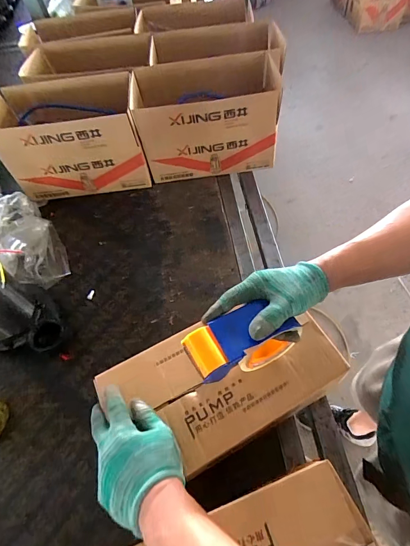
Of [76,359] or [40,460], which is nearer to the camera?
[40,460]

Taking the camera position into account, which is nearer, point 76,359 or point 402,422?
point 402,422

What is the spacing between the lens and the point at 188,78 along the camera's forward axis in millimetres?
838

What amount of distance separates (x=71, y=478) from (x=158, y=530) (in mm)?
301

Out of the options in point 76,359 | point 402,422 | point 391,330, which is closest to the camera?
point 402,422

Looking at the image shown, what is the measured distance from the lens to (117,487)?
0.395 m

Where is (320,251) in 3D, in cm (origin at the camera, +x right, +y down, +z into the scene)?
(66.1, -12.4, 186.2)

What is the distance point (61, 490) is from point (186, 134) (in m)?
0.737

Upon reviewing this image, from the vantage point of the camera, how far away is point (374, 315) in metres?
1.423

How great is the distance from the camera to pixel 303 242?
6.064 ft

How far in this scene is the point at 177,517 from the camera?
0.339 m

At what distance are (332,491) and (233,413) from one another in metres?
0.148

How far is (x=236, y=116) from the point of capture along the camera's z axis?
0.751 m

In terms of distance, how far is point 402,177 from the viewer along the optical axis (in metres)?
1.929

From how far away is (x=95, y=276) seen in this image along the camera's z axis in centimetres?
78.4

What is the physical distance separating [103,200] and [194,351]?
627 mm

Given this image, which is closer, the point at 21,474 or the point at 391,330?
the point at 21,474

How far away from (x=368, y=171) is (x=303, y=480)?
1.922 meters

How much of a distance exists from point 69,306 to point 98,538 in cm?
41.7

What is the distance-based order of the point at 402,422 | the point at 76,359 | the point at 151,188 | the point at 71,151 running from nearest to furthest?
1. the point at 402,422
2. the point at 76,359
3. the point at 71,151
4. the point at 151,188

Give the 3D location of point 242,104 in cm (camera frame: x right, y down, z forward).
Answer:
(8.4, -37.4, 72.6)

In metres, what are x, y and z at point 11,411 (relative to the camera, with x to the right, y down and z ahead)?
(-0.353, 0.253, 0.645)

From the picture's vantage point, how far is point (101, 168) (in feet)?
2.742
